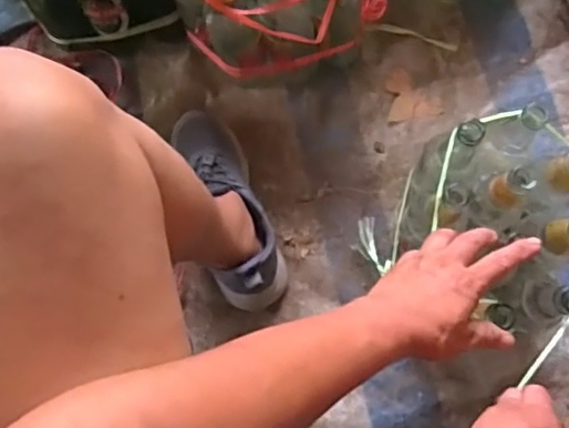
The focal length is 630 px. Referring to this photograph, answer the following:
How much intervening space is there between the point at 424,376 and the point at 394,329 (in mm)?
349

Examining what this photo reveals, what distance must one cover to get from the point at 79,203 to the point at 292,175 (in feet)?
1.76

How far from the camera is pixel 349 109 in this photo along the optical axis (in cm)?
88.9

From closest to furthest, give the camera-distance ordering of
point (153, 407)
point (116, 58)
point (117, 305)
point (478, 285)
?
point (153, 407), point (117, 305), point (478, 285), point (116, 58)

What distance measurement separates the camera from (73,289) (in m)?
0.35

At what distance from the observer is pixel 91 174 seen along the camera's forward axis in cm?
36.6

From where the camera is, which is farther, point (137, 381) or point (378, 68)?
point (378, 68)

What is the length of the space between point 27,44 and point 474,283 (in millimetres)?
741

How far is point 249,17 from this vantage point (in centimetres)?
74.9

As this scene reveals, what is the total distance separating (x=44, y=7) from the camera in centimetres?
85.5

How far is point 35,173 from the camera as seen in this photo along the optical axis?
1.122 ft

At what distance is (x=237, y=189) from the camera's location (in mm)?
775

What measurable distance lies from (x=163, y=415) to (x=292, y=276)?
0.52m

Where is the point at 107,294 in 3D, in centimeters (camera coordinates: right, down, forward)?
(-10.0, 4.5, 37.3)

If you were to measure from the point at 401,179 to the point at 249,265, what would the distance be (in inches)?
10.22

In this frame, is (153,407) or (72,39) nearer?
(153,407)

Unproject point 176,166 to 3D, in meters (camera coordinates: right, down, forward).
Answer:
(-0.085, -0.038, 0.503)

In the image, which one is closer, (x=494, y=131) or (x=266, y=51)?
(x=494, y=131)

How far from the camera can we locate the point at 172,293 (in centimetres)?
42.5

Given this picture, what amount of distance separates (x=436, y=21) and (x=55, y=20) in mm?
552

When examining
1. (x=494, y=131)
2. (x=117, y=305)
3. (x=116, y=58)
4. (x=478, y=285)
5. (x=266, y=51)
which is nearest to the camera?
(x=117, y=305)

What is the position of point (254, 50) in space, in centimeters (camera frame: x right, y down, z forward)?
(-4.0, -21.8, 82.5)

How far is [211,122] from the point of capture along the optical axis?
849mm
